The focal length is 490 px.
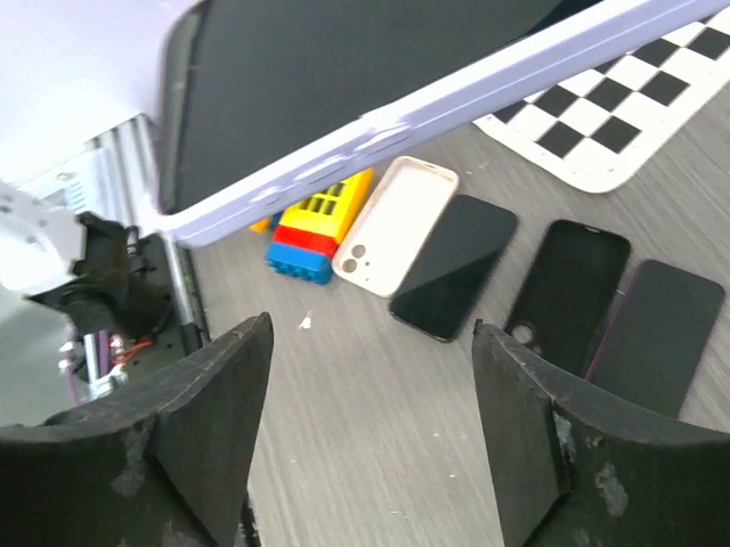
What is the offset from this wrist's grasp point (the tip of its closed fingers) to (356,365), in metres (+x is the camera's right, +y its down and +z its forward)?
(-0.009, 0.069, 0.313)

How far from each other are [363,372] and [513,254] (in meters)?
0.18

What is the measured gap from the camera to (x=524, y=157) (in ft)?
1.65

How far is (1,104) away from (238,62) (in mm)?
662

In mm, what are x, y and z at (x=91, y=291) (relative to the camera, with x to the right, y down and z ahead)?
(-229, 15, 418)

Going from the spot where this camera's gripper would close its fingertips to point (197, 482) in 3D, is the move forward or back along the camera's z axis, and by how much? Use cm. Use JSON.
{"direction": "back", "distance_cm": 5.8}

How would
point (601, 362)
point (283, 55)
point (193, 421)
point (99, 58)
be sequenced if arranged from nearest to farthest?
point (193, 421)
point (283, 55)
point (601, 362)
point (99, 58)

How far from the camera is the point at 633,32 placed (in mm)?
76

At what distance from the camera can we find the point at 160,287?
1.777 ft

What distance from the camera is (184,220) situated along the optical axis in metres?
0.11

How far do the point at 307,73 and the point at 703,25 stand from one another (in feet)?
1.93

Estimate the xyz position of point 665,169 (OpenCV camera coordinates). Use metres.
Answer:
(0.285, -0.099, 0.457)

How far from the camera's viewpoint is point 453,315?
0.45 m

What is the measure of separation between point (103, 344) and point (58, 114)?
1.082 feet

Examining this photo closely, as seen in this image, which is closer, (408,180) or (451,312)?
(451,312)

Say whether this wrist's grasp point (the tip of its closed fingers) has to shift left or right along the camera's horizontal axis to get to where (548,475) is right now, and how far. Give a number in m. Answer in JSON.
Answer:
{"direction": "right", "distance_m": 0.030}

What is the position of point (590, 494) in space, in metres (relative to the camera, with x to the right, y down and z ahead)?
(0.031, 0.030, 0.066)

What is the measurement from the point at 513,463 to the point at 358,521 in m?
0.35

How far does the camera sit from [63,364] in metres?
0.54

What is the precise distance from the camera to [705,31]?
1.652 feet

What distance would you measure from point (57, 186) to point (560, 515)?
765mm

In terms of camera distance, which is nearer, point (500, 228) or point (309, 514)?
point (309, 514)

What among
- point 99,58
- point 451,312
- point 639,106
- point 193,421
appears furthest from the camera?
point 99,58

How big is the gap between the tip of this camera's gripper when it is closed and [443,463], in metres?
0.30

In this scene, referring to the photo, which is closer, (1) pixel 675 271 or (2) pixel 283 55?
(2) pixel 283 55

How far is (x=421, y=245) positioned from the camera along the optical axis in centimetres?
48.8

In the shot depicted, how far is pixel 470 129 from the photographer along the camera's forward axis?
535 millimetres
